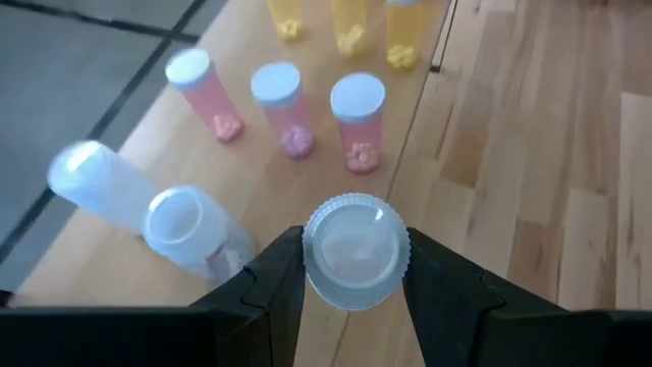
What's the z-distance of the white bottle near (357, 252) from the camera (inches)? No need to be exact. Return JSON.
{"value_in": 4}

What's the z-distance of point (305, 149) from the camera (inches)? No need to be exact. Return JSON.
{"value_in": 8}

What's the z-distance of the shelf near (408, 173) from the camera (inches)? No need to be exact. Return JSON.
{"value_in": 14}

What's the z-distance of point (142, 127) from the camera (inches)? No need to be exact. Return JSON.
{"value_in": 10}

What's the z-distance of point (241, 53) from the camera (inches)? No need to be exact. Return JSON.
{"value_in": 11}

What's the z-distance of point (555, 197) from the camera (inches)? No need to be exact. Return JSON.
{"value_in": 13}

